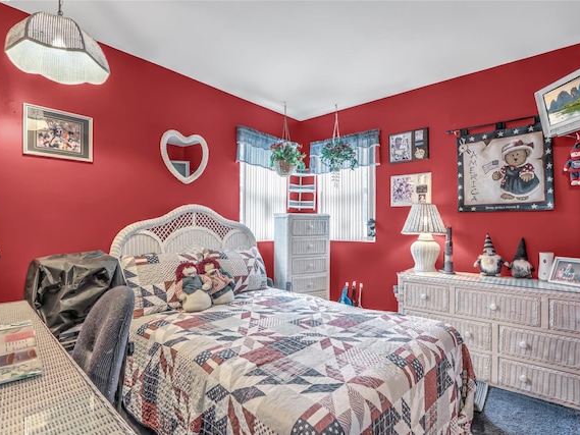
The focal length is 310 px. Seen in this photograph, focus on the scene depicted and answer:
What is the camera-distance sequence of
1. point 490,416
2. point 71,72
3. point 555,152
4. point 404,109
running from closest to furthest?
point 71,72
point 490,416
point 555,152
point 404,109

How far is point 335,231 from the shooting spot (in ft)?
13.2

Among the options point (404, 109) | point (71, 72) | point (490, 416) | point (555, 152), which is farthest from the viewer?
point (404, 109)

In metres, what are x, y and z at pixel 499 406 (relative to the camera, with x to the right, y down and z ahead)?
(1.52, 1.38, 2.33)

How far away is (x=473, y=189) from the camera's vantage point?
3.00 metres

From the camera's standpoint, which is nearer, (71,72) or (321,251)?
(71,72)

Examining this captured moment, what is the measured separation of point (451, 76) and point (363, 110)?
96cm

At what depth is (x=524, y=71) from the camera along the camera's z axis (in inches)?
109

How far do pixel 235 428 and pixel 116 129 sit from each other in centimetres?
235

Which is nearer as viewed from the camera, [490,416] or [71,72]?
[71,72]

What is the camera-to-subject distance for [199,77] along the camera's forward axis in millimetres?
3042

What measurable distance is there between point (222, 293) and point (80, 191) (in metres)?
1.33

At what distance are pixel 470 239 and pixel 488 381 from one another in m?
1.20

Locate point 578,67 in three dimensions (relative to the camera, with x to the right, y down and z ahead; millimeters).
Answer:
(2272, -1182, 2549)

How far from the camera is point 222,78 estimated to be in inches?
120

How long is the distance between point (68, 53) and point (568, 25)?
3.29 meters

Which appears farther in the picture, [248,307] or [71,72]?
[248,307]

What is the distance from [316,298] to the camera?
2.58 m

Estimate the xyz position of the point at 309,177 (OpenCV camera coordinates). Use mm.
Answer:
(258, -539, 4264)

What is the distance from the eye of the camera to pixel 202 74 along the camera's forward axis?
298 cm

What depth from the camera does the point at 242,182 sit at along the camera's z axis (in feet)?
11.7

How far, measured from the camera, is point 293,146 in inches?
139

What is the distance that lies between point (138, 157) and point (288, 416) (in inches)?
93.5
